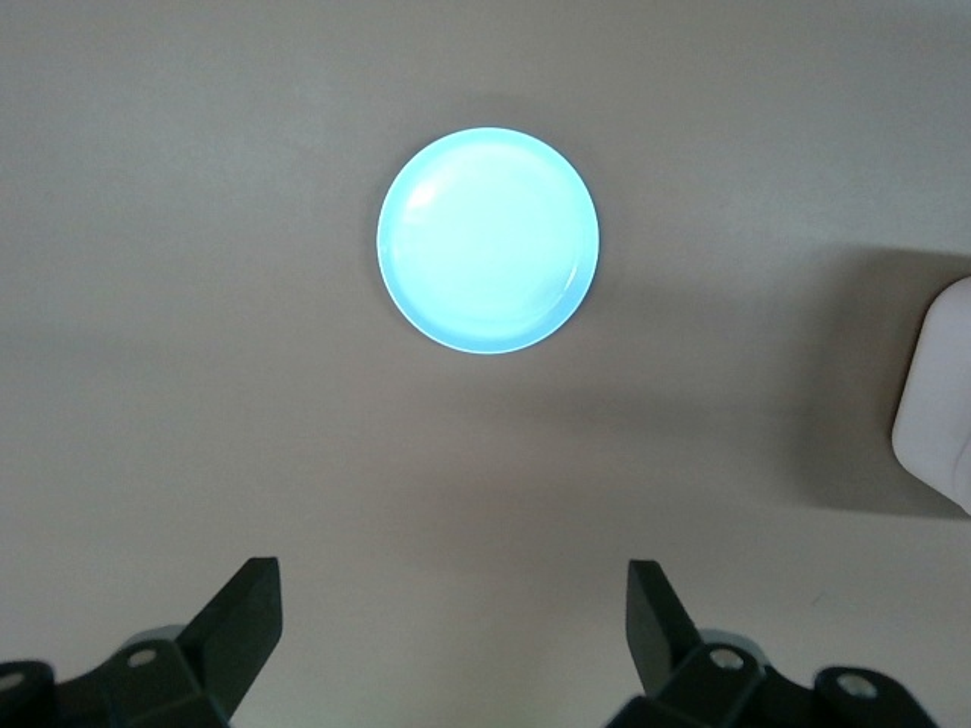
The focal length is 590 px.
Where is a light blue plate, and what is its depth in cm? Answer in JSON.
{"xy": [486, 241], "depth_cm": 50.2}
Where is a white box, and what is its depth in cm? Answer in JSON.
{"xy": [939, 395], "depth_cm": 49.8}
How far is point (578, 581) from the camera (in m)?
0.595
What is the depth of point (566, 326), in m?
0.530
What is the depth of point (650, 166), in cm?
49.8
